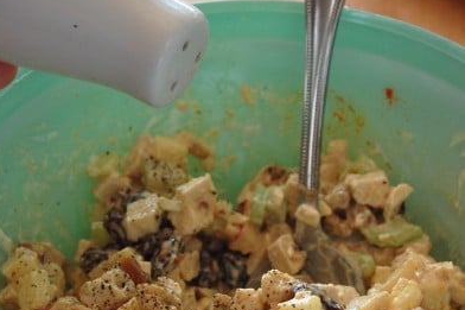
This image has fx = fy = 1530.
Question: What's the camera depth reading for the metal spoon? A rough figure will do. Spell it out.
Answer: fifty-four centimetres

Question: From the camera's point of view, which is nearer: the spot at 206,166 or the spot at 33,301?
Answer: the spot at 33,301

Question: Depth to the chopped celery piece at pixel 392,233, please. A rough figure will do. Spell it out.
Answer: fifty-five centimetres

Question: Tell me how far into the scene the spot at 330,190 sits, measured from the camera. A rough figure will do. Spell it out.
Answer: fifty-seven centimetres

